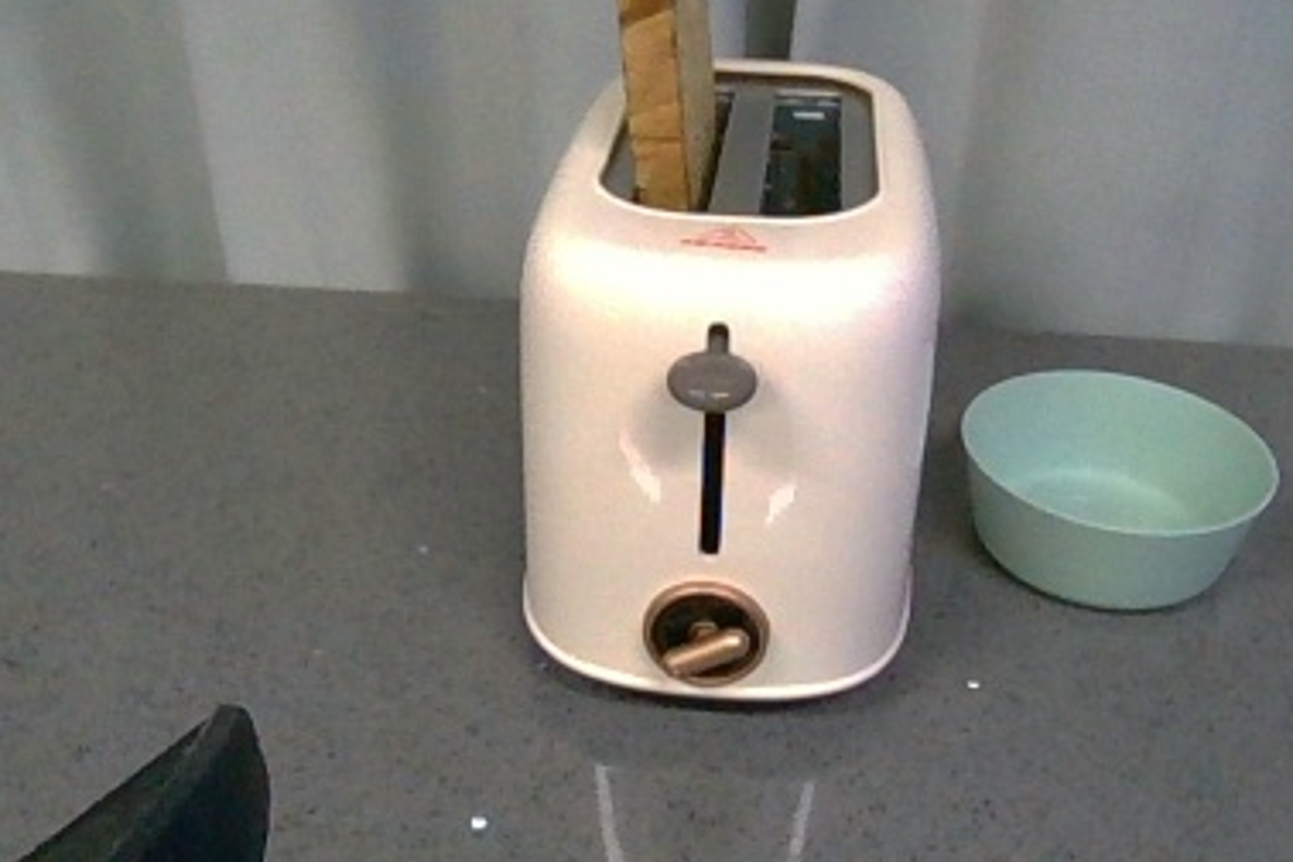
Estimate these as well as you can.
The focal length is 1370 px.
Relative to the camera, the cream plastic two-slot toaster @ x=726, y=357 sits at a depth of 366 millimetres.
The cream plastic two-slot toaster @ x=726, y=357 measures 119 millimetres across.
